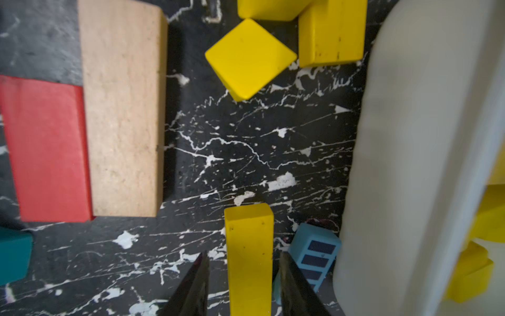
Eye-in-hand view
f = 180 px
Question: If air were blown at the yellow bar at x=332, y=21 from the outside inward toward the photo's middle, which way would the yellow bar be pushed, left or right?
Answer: left

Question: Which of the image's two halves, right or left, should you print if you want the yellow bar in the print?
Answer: right

